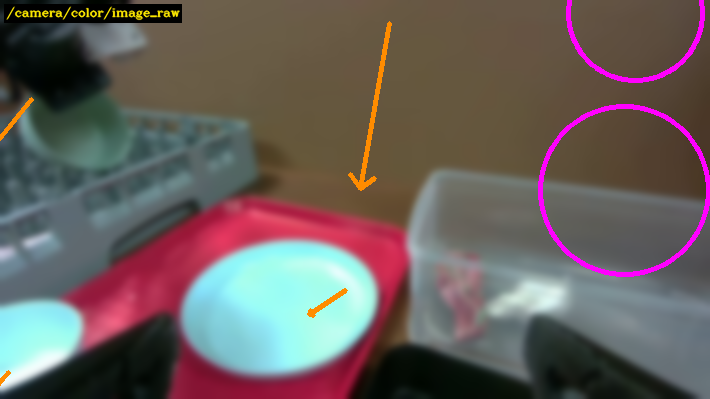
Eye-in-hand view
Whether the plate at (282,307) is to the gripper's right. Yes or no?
no
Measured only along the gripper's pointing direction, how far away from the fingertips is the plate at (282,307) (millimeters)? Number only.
208
